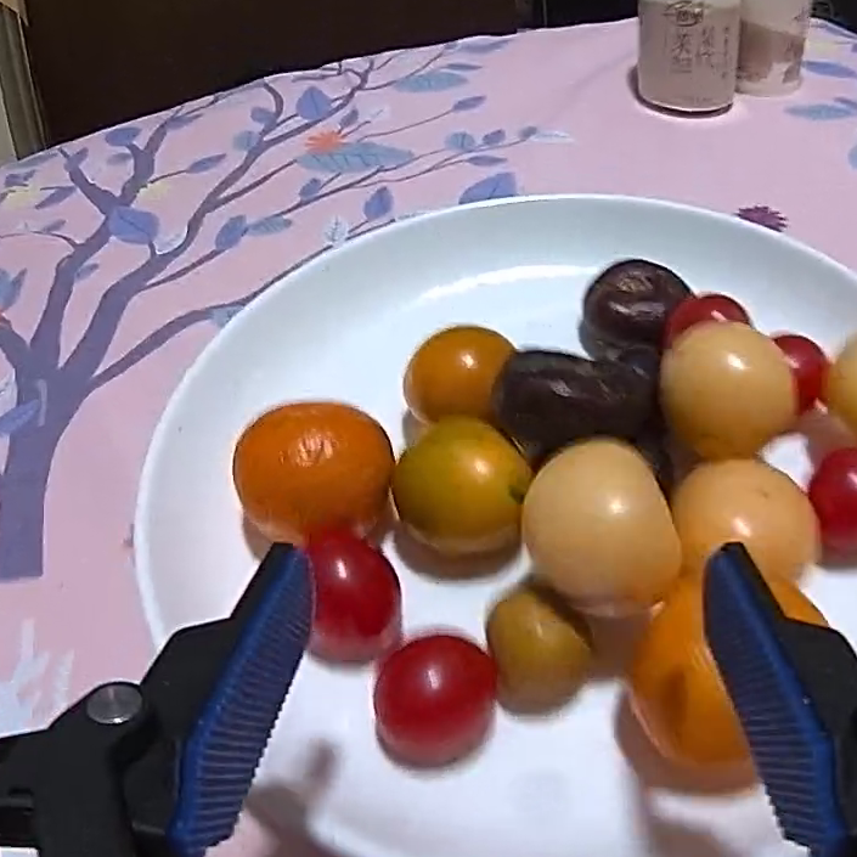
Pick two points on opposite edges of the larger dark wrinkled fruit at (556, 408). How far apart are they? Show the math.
Actual span ≈ 4.3 cm
Edge pixels: (493, 400), (649, 422)
Span in pixels = √((649 - 493)² + (422 - 400)²) = 158 px
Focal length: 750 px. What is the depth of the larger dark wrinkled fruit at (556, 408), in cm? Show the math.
Depth = focal length × actual span / span in pixels = 750 × 4.3 / 158 = 20.4 cm
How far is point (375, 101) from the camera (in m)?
0.471
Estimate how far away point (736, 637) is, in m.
0.100
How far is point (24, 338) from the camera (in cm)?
30.7
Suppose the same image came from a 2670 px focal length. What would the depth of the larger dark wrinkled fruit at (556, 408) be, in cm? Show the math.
Depth = focal length × actual span / span in pixels = 2670 × 4.3 / 158 = 72.7 cm
